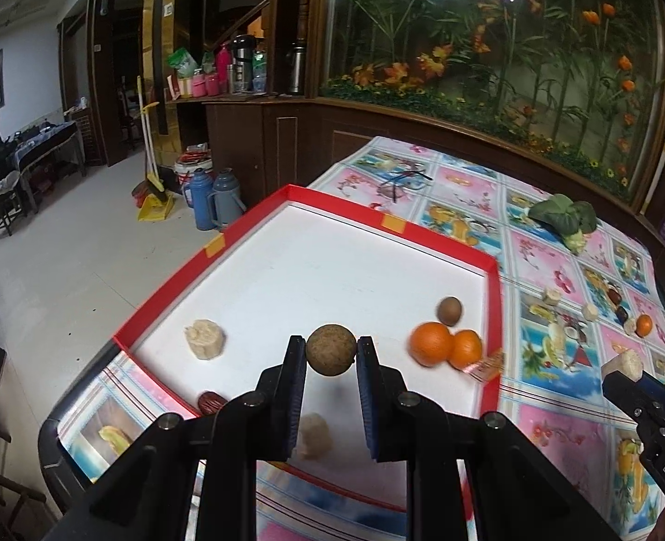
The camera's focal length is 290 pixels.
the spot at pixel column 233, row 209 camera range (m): 1.477
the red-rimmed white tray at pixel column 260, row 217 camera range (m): 0.297
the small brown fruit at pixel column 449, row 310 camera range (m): 0.226
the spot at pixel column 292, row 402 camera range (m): 0.078
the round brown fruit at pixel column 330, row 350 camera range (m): 0.109
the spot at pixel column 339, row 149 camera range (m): 1.352
